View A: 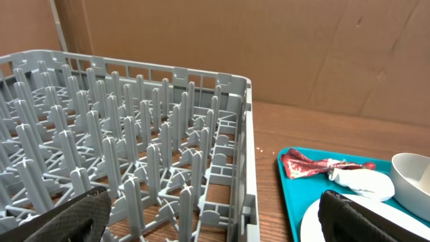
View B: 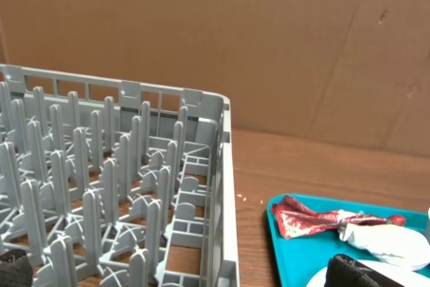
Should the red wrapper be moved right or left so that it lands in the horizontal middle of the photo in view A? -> left
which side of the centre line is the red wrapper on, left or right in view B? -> right
